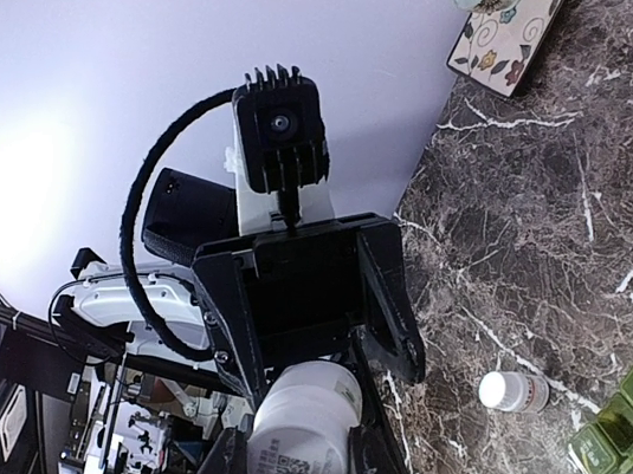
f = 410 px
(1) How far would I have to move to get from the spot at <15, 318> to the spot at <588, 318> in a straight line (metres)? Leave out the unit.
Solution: 0.942
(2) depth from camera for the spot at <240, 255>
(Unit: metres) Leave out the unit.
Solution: 0.183
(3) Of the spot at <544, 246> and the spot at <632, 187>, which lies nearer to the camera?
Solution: spot at <632, 187>
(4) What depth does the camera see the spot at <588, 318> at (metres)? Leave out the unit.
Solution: 0.276
